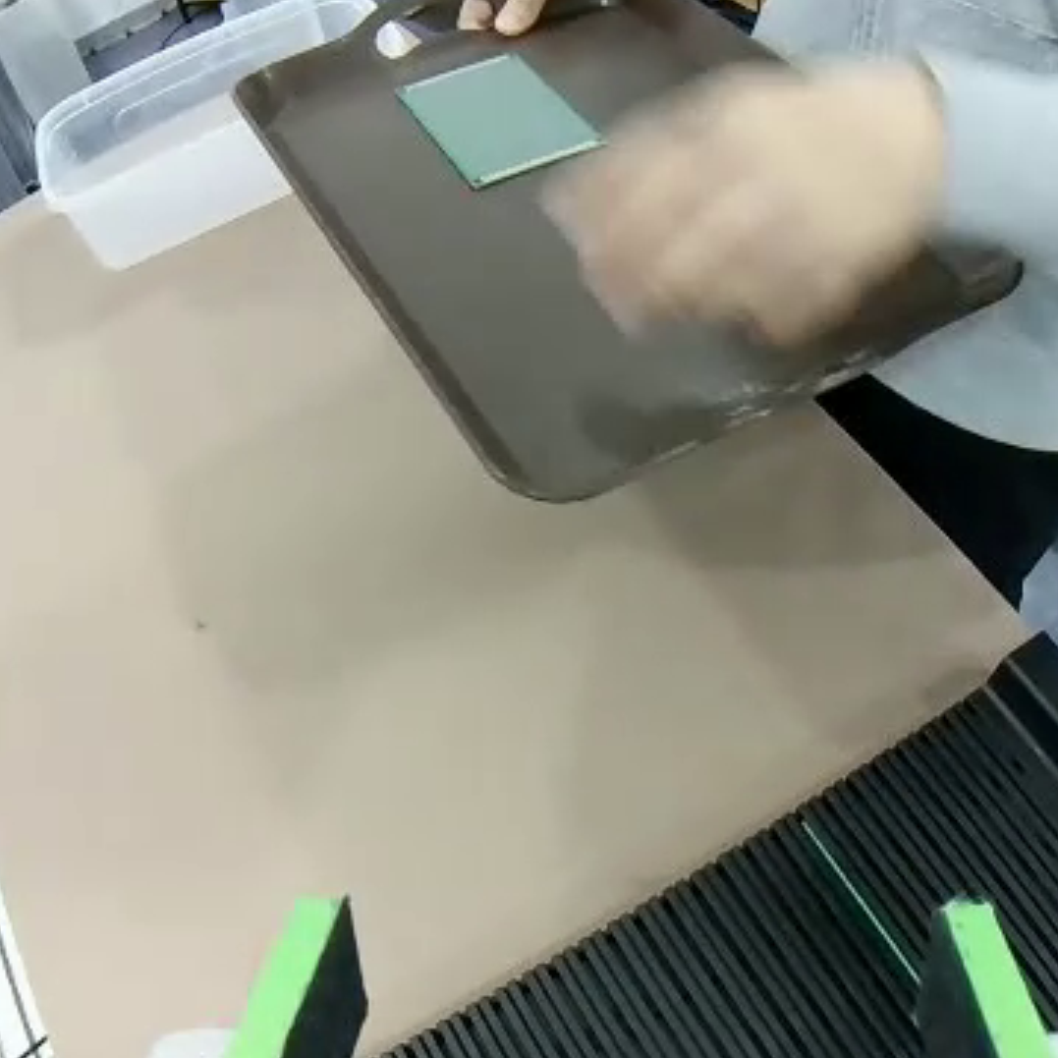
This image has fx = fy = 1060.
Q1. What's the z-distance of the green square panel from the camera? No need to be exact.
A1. 570 millimeters

